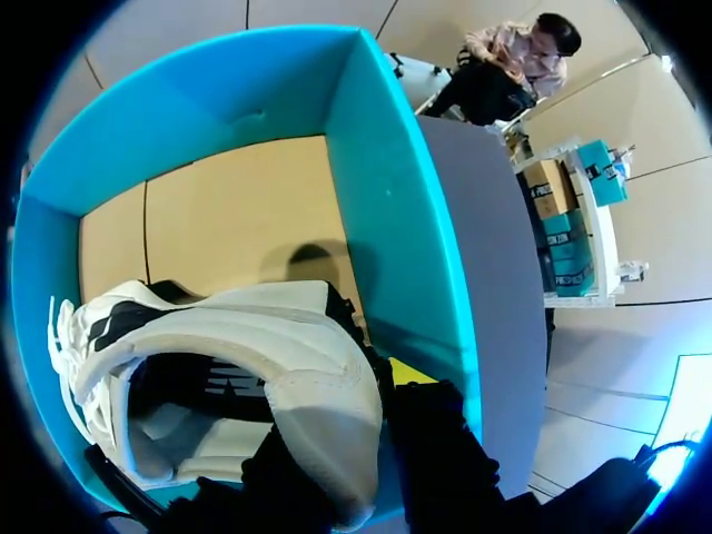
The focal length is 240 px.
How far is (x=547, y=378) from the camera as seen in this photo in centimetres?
130.0

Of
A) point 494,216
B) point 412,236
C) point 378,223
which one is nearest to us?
point 412,236

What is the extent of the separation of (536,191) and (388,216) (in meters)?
1.210

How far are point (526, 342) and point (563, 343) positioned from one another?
155.3 centimetres

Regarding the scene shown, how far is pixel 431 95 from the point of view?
1299mm

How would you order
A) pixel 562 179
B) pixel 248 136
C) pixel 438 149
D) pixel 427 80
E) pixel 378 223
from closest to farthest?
pixel 378 223
pixel 248 136
pixel 438 149
pixel 562 179
pixel 427 80

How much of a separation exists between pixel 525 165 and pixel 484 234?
1.044m

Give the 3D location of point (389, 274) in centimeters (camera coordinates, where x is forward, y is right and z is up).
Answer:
(15.0, 1.2, 0.0)

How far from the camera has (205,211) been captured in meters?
0.176

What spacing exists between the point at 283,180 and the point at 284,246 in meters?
0.065

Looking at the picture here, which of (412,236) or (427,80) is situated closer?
(412,236)

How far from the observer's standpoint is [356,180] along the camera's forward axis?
0.165 metres

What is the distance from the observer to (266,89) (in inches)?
5.01

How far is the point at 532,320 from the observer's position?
313 millimetres

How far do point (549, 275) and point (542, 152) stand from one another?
65.9 cm

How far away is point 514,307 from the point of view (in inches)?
11.73

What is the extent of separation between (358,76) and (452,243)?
0.407 feet

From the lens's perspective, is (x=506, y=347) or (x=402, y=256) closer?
(x=402, y=256)

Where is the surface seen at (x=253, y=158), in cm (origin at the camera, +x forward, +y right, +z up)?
(19.2, -11.8, 11.5)

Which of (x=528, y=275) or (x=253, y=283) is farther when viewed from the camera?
(x=528, y=275)

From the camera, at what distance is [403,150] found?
0.328ft

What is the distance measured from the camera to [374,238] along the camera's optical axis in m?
0.160

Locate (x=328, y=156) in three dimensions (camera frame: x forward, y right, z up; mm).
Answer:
(216, -44, 120)
